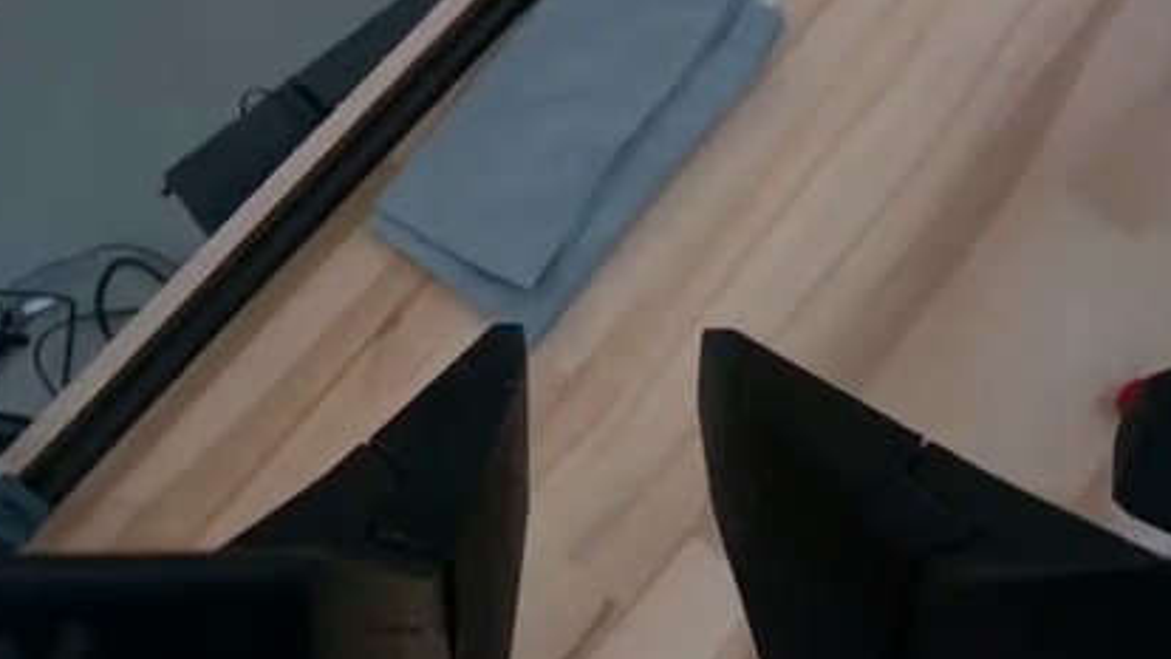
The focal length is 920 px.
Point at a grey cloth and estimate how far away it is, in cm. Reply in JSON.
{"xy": [620, 69], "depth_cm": 50.6}
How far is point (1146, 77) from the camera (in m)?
0.51
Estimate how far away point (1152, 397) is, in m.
0.30
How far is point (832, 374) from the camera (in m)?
0.47
